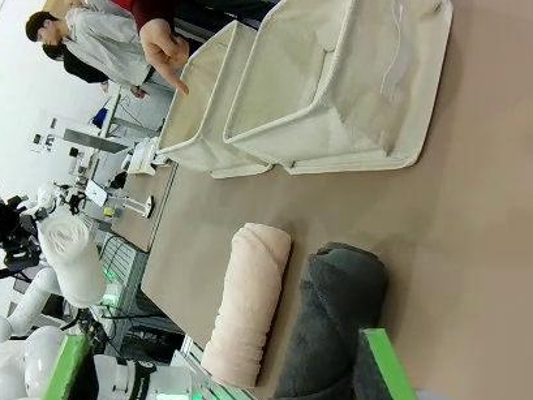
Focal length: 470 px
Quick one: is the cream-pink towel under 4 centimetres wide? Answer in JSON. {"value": false}
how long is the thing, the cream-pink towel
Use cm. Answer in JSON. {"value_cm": 21.4}
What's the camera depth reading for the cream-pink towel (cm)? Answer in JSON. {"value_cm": 59.3}
